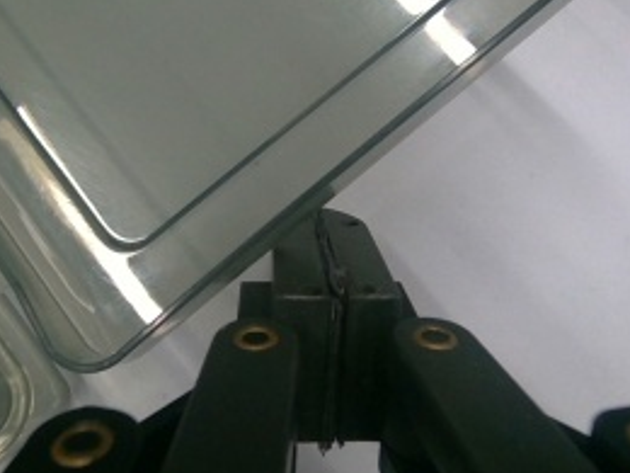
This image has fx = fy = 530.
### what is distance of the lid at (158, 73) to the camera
12.0 centimeters

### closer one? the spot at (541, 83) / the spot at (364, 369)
the spot at (364, 369)

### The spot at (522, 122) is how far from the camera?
13.2 centimeters

